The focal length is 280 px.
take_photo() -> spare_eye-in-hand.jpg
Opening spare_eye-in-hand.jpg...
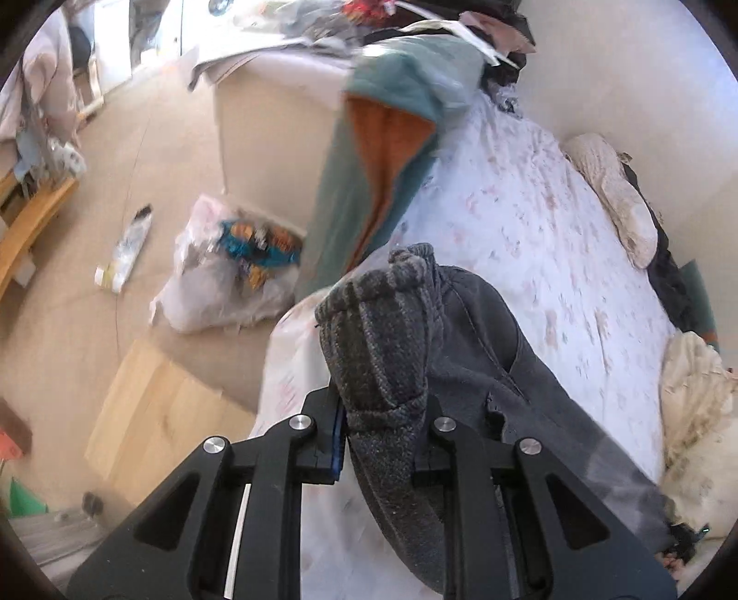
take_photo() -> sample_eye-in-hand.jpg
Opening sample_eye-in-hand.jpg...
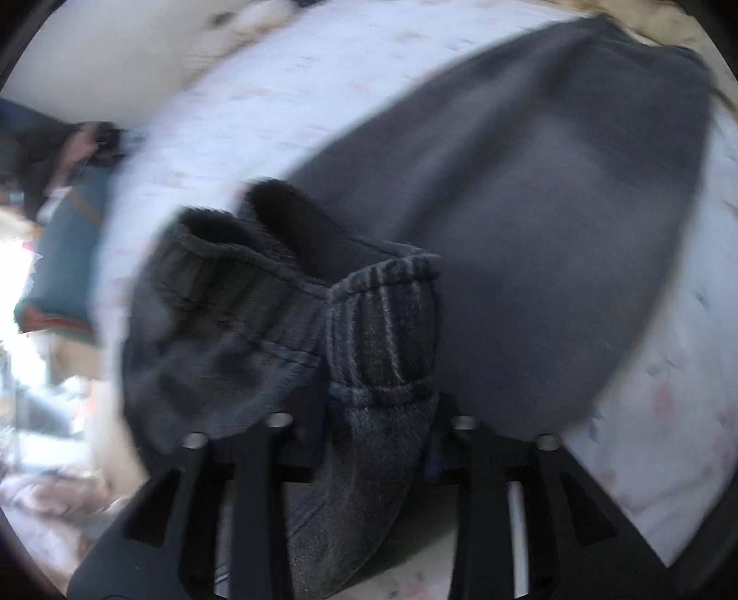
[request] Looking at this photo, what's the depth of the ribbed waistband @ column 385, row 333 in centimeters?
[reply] The distance from the camera to the ribbed waistband @ column 385, row 333 is 8.0 centimeters.
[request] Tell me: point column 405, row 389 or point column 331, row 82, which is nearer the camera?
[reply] Comparing how far point column 405, row 389 and point column 331, row 82 are from the camera, the nearer is point column 405, row 389.
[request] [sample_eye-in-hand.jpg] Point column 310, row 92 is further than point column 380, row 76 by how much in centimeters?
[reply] How much farther point column 310, row 92 is than point column 380, row 76 from the camera: 4.6 centimeters.
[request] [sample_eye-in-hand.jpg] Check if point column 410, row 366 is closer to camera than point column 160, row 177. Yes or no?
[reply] yes
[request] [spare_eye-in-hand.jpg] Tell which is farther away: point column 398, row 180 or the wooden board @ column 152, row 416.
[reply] Between point column 398, row 180 and the wooden board @ column 152, row 416, the greater distance from the camera belongs to the wooden board @ column 152, row 416.
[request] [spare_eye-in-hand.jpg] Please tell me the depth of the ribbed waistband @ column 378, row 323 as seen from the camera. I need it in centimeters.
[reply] The distance from the camera to the ribbed waistband @ column 378, row 323 is 8.4 centimeters.
